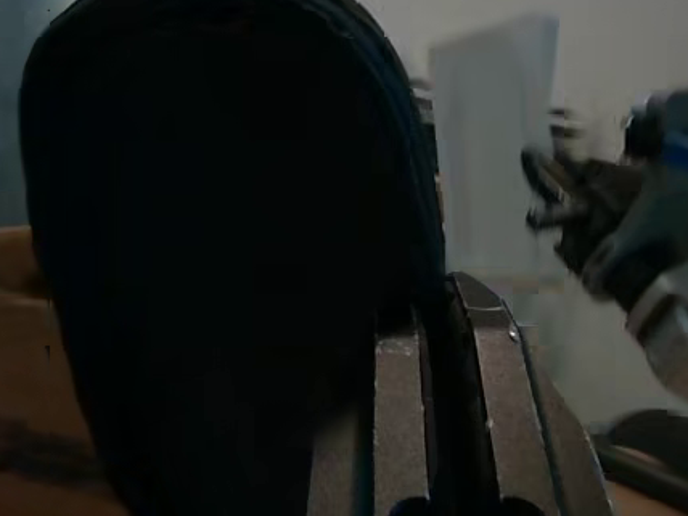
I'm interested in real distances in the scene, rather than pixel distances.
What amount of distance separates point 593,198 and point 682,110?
9.9cm

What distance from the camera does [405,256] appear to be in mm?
98

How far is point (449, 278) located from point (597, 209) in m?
0.309

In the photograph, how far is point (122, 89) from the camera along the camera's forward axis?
11.5 cm

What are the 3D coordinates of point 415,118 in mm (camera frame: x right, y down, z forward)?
(10, -20, 94)

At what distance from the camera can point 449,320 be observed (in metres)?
0.088

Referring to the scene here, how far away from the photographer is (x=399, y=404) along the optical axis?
71 mm

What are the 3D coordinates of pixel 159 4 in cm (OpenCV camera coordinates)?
(-2.9, -4.0, 10.1)

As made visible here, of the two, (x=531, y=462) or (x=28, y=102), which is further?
(x=28, y=102)

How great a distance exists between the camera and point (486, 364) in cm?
7.5

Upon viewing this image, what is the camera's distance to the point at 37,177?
12.9cm

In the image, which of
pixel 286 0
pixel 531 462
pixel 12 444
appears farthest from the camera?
pixel 12 444

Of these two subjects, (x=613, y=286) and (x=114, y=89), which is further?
(x=613, y=286)

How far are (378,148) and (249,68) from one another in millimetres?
25

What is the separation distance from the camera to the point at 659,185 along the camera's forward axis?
1.040 ft

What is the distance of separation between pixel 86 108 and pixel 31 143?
0.051 feet

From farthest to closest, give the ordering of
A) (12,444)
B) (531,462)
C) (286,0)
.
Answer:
(12,444) > (286,0) > (531,462)

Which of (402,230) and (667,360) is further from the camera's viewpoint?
(667,360)

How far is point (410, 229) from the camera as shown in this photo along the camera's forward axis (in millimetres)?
96

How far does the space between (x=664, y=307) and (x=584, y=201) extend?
76 mm

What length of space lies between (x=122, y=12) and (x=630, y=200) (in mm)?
314

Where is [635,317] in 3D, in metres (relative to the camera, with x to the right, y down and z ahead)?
(0.163, 0.033, 0.361)

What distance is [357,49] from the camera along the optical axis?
89 mm
